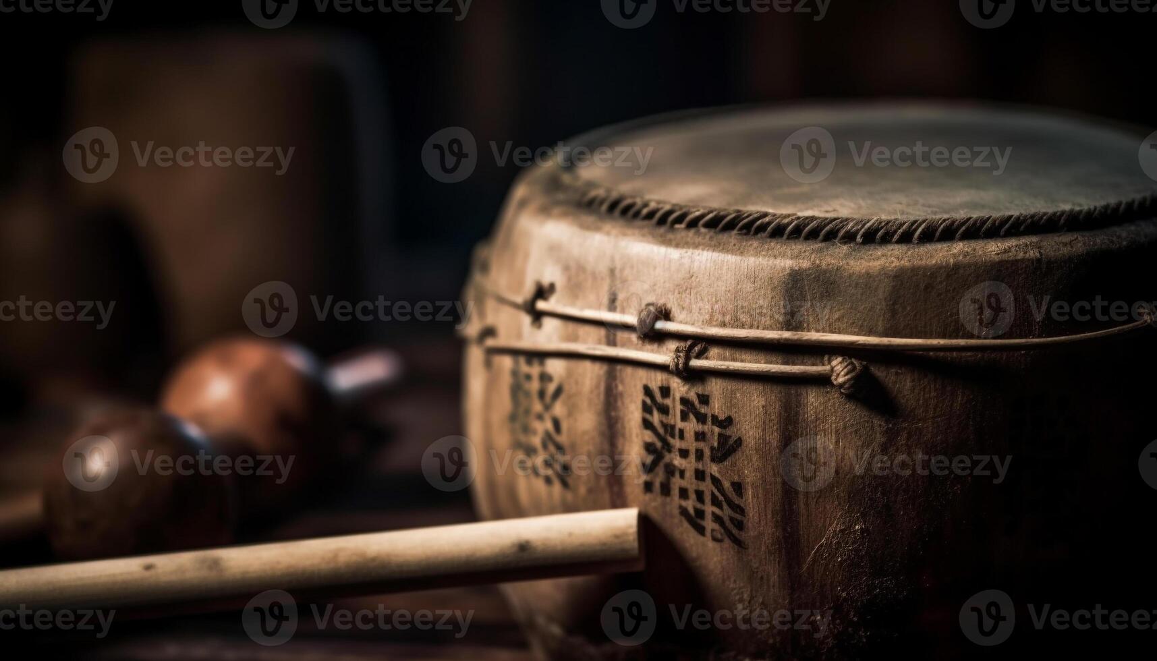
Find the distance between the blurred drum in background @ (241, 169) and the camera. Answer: 1.62 m
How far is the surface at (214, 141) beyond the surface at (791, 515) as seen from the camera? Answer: 0.52 m
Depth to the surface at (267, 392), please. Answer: 1.38 m
